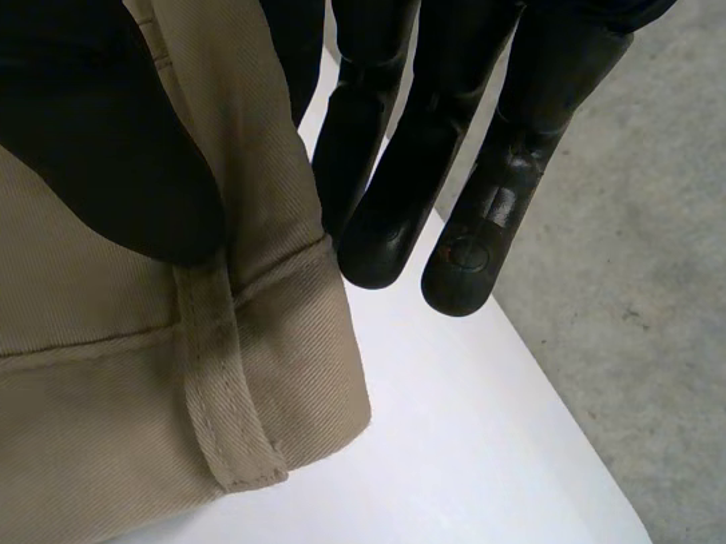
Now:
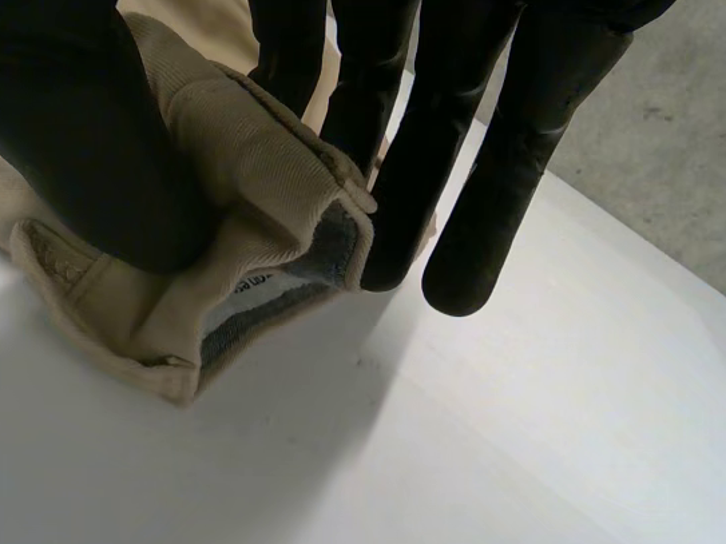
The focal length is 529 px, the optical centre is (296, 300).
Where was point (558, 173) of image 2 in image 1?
[523, 335]
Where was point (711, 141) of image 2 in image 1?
[678, 365]
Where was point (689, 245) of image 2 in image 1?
[623, 455]
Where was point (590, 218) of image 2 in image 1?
[534, 400]
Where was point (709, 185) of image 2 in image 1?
[661, 406]
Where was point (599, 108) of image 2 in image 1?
[583, 290]
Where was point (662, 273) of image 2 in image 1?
[585, 481]
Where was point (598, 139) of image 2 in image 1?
[572, 319]
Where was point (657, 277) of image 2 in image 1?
[577, 487]
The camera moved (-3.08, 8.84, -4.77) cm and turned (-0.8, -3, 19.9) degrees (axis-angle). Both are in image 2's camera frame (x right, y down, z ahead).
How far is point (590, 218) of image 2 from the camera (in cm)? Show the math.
Same point in image 1: (534, 400)
Lens distortion: small
Corrected for the turn = (534, 400) rotated by (0.8, 3, -19.9) degrees = (587, 301)
Disparity in y = 301 − 218 = 83 px
Pixels from centre = 301 − 300 = 1 px
Depth = (focal length × move down − pixels from centre × move ahead) ÷ disparity = (529 × 8.84 − 1 × (-4.77)) ÷ 83 = (4676.36 − (-4.77)) ÷ 83 = 4681.13 ÷ 83 = 56.4 cm
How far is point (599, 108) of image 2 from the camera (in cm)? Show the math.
Same point in image 1: (583, 290)
Lens distortion: small
Corrected for the turn = (583, 290) rotated by (0.8, 3, -19.9) degrees = (597, 177)
Disparity in y = 177 − 108 = 69 px
Pixels from centre = 177 − 300 = -123 px
Depth = (focal length × move down − pixels from centre × move ahead) ÷ disparity = (529 × 8.84 − (-123) × (-4.77)) ÷ 69 = (4676.36 − 586.71) ÷ 69 = 4089.65 ÷ 69 = 59.3 cm
